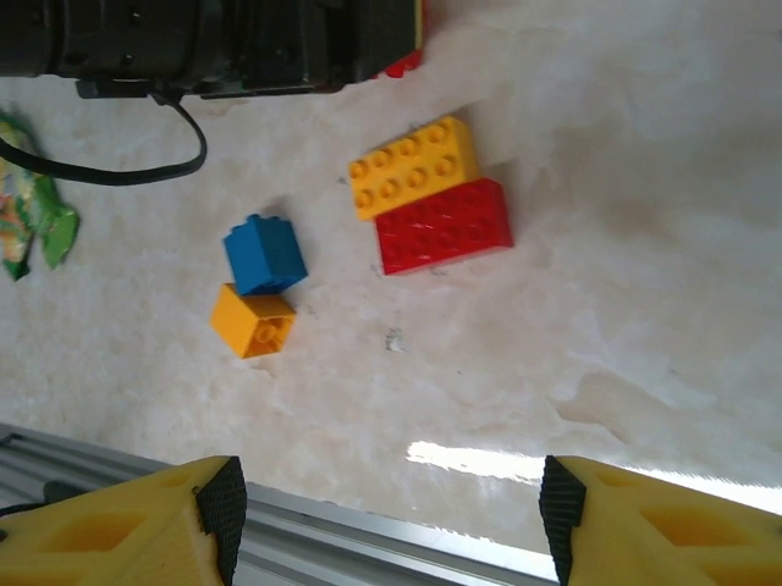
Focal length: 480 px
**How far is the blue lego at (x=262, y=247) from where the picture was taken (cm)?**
27.8

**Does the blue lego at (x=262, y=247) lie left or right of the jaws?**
left

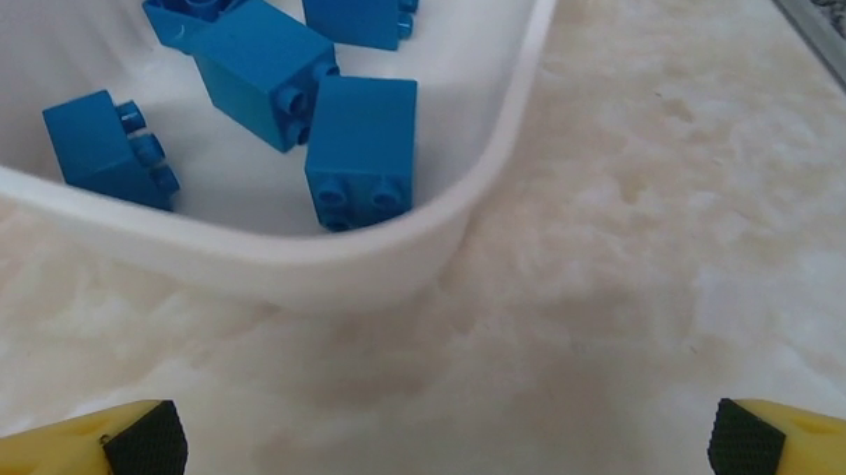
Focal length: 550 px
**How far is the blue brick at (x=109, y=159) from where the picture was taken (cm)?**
15.9

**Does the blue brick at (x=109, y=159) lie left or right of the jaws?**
left

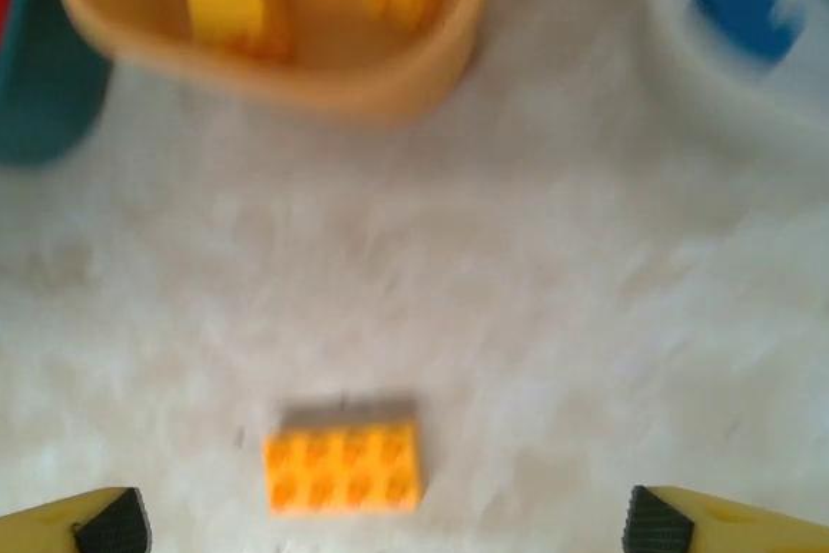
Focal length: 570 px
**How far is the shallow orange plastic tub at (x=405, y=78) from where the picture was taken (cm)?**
17.5

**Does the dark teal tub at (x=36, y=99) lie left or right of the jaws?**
left

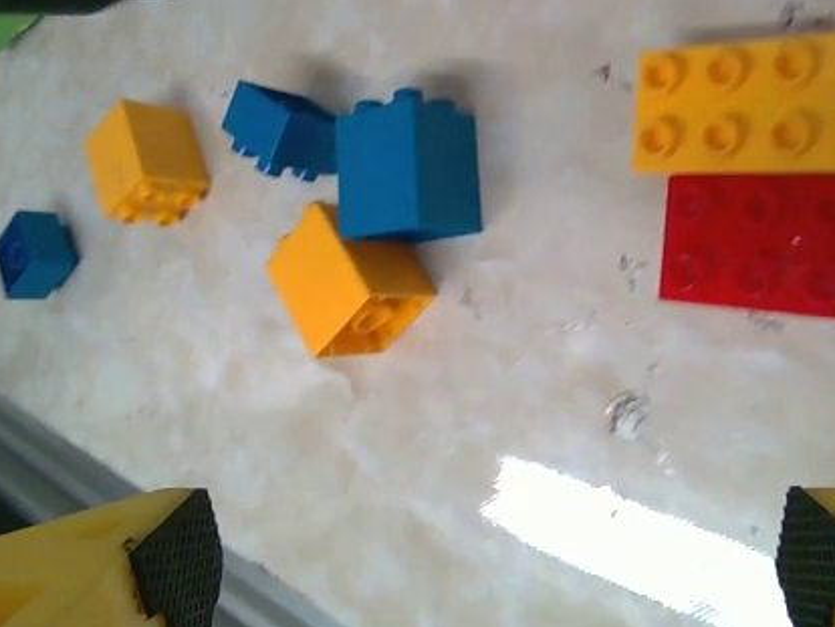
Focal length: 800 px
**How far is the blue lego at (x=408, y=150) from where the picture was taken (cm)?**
23.0

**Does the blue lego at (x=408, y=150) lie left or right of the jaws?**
left

